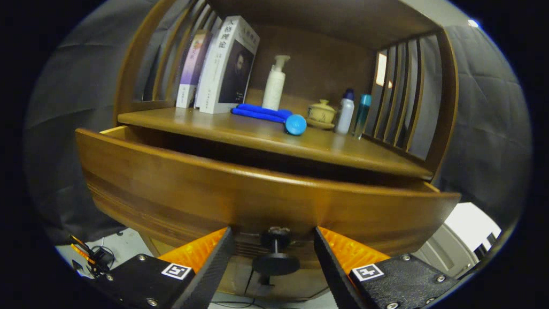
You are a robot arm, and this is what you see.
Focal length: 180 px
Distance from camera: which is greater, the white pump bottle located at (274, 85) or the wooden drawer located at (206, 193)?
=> the white pump bottle
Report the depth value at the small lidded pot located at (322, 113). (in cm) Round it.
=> 40 centimeters
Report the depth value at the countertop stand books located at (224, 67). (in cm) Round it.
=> 30 centimeters
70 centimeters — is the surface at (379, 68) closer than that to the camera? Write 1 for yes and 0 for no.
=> 1
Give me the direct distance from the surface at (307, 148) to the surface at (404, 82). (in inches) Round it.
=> 14 inches
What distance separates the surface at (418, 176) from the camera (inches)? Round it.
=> 8 inches
